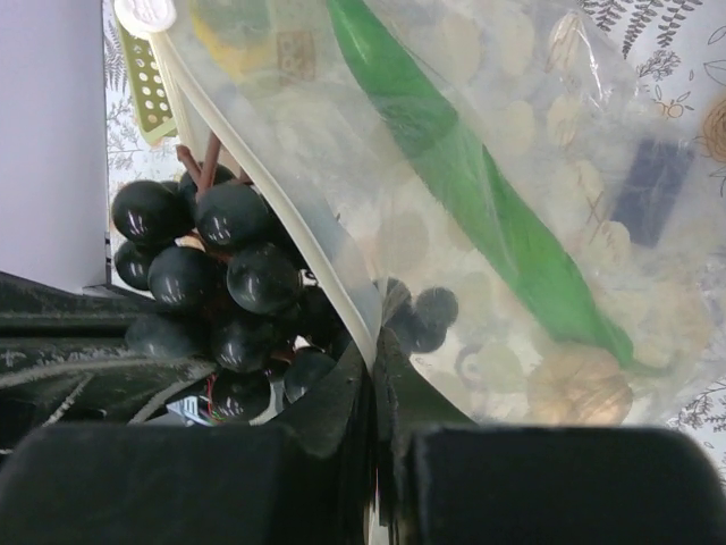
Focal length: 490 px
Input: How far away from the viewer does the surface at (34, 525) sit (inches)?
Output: I'd estimate 1.2 in.
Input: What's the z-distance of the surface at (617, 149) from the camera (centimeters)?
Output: Estimated at 31.7 cm.
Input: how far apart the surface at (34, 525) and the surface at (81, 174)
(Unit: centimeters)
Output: Estimated: 86.3 cm.
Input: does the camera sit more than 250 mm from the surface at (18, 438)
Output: no
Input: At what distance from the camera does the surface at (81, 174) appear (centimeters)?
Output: Somewhere near 76.9 cm.
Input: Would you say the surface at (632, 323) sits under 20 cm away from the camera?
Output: no
